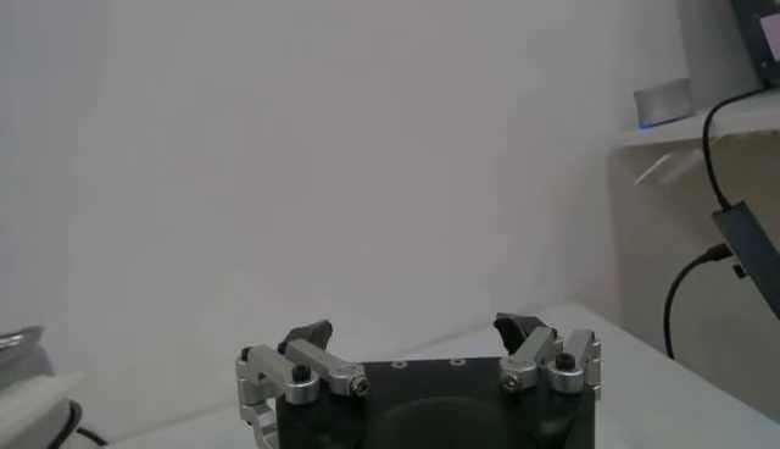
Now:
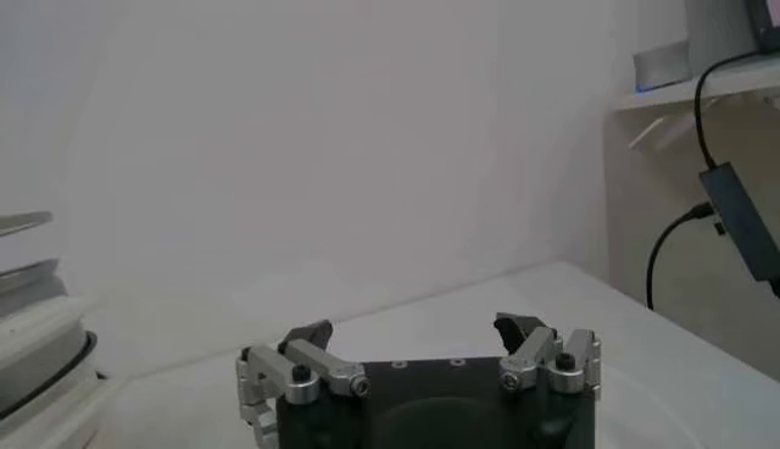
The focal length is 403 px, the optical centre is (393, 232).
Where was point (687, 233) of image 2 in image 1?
[704, 277]
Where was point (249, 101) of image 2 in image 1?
[247, 149]
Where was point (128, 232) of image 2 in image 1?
[123, 282]
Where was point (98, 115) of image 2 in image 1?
[96, 166]
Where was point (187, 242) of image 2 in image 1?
[183, 291]
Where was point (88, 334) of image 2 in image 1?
[72, 406]
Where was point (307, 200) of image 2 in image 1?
[306, 246]
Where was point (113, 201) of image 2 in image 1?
[109, 252]
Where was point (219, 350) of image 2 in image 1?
[215, 404]
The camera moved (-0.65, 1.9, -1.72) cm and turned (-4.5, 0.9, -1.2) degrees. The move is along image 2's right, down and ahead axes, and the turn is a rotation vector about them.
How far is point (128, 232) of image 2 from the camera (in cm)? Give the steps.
In image 1: (123, 282)
Lens distortion: small
With the camera's turn undone = (123, 282) rotated by (4.5, -0.9, 1.2) degrees = (115, 245)
Shift in x = 115 - 128 = -13 px
Pixels from centre = 115 - 393 = -278 px
Depth = (focal length · move right - pixels from centre · move ahead) / shift = (403 · (-0.65) - (-278) · (-1.72)) / (-13) = (-261.95 - 478.16) / (-13) = -740.11 / (-13) = 56.9 cm
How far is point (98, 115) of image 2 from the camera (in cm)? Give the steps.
In image 1: (96, 166)
Lens distortion: small
With the camera's turn undone = (96, 166) rotated by (4.5, -0.9, 1.2) degrees = (83, 126)
Shift in x = 83 - 98 = -15 px
Pixels from centre = 83 - 393 = -310 px
Depth = (focal length · move right - pixels from centre · move ahead) / shift = (403 · (-0.65) - (-310) · (-1.72)) / (-15) = (-261.95 - 533.2) / (-15) = -795.15 / (-15) = 53.0 cm
